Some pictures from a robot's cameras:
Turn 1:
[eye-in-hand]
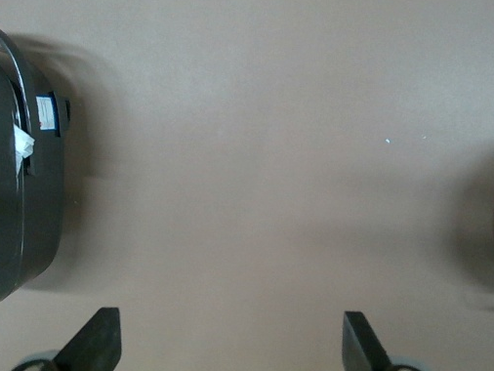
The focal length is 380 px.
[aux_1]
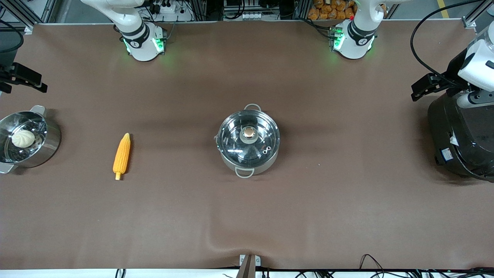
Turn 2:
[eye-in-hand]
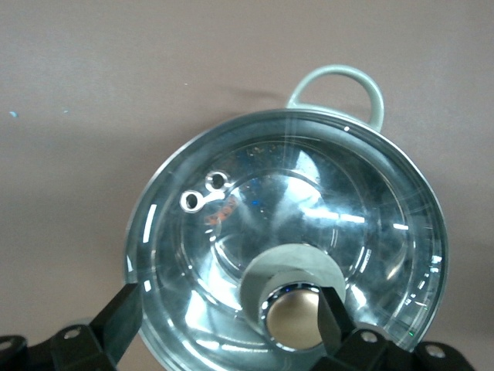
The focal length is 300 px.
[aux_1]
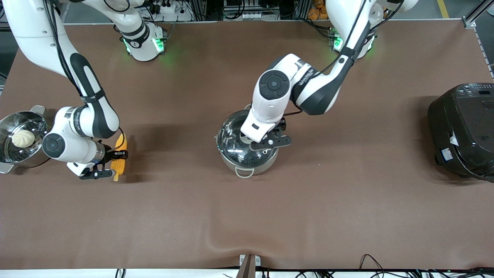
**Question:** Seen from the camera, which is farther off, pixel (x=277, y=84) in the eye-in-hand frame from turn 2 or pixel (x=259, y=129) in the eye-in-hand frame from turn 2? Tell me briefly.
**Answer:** Probably pixel (x=277, y=84) in the eye-in-hand frame from turn 2.

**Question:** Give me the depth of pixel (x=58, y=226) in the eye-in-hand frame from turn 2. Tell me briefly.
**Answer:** Somewhere near 13.6 in.

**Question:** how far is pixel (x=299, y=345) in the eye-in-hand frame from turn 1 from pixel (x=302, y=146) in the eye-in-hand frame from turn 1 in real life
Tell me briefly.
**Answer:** ~13.4 in

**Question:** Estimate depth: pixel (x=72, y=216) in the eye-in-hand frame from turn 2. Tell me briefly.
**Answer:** 13.5 in.

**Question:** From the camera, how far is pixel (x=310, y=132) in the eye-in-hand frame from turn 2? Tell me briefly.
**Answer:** About 8.3 in from the camera.

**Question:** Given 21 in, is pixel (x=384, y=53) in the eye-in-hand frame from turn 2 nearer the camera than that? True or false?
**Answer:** true

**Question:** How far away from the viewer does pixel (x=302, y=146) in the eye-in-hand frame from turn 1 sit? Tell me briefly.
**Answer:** Pixel (x=302, y=146) in the eye-in-hand frame from turn 1 sits about 23.1 in away.

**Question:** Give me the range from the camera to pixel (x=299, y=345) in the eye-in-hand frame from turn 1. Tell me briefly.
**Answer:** Looks like 25.3 in.

